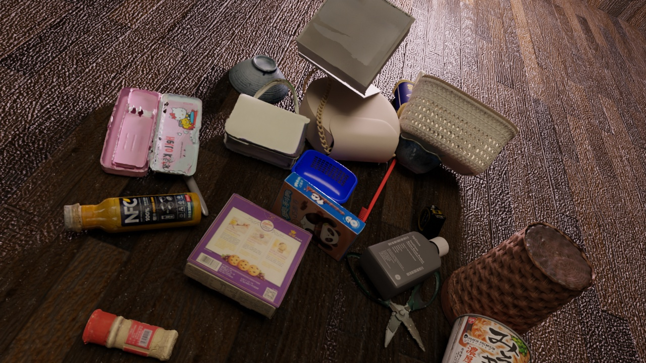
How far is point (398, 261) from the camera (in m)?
0.788
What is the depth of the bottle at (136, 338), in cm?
58.6
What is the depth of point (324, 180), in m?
0.831
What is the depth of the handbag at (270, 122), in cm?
90.4
